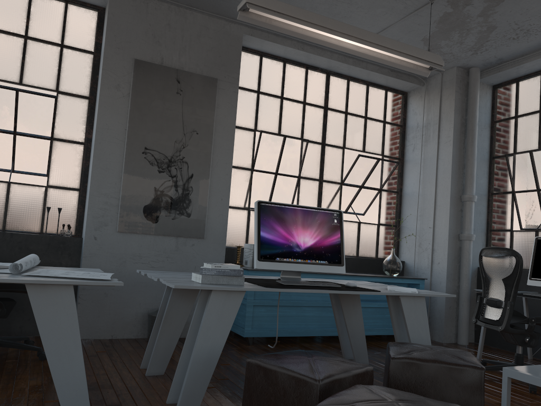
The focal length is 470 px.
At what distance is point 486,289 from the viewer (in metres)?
4.04

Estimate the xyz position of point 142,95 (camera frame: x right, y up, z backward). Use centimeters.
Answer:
(-122, 114, -445)

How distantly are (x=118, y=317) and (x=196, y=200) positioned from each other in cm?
133

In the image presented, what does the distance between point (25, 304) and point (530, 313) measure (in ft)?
16.4

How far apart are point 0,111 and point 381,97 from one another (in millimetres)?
4400

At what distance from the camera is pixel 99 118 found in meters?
4.29

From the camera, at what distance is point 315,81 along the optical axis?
5721 millimetres

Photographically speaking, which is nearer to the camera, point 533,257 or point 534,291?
point 533,257

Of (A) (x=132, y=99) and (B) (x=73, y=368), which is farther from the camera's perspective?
(A) (x=132, y=99)

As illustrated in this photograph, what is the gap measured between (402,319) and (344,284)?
1.59 ft

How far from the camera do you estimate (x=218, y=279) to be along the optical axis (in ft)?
9.04

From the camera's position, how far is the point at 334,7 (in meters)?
4.47

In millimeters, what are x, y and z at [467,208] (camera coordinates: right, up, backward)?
(2304, 94, -5468)

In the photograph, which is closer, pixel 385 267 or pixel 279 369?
pixel 279 369

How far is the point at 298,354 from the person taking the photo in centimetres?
232

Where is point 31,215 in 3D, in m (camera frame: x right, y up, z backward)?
(-2.20, 0.00, -4.31)

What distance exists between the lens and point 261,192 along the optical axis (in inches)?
214

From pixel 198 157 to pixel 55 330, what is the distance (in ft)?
8.79

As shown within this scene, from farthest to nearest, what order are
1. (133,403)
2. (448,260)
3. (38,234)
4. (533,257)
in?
(448,260), (533,257), (38,234), (133,403)

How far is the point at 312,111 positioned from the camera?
5.69 meters

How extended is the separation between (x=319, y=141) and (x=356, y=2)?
5.72ft

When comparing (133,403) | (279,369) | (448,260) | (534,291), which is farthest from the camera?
(448,260)

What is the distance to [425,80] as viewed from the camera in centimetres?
605
